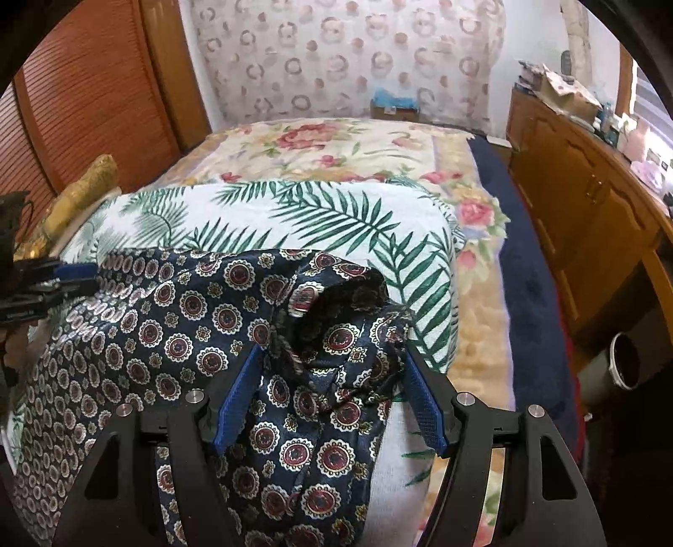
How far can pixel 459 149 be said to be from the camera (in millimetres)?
872

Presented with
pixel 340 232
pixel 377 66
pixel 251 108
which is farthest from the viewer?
pixel 251 108

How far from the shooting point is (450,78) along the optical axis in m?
1.25

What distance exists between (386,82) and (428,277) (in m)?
1.92

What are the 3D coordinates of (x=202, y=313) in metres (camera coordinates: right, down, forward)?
(-0.069, 0.019, 0.126)

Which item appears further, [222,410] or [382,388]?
[382,388]

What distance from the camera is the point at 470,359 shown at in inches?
14.45

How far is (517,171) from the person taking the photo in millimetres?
1323

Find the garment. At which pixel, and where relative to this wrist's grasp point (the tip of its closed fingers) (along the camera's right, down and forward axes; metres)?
(336, 319), offset (0.002, -0.018, -0.012)

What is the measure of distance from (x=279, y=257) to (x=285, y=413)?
0.07m

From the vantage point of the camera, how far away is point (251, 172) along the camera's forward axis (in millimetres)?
857

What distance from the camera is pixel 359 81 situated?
1462mm

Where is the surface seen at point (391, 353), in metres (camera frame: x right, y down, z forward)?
(0.027, 0.032, 0.107)

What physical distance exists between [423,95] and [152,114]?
172.1 centimetres

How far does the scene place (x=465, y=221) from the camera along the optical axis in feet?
1.91

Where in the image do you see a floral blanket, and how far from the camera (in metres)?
(336, 147), 0.927 metres

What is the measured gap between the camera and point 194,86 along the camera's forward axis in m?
1.49

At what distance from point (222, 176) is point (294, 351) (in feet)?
3.15

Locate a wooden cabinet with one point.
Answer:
(589, 202)

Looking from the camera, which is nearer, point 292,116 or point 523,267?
point 523,267
